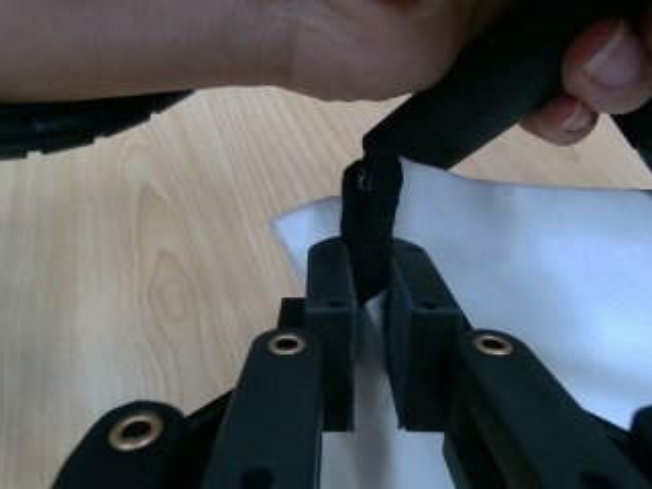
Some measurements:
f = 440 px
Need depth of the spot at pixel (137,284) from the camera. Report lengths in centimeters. Roughly 22.8cm from the viewpoint.
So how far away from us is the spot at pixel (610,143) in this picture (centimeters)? Looks like 32.4cm.
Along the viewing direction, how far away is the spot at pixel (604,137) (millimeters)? Its depth is about 329mm.
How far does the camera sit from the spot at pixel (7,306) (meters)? The camera is 0.217m from the spot at pixel (7,306).
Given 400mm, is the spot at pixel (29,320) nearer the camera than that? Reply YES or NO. YES
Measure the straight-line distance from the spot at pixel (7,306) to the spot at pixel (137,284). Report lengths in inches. I'd say 2.5in.
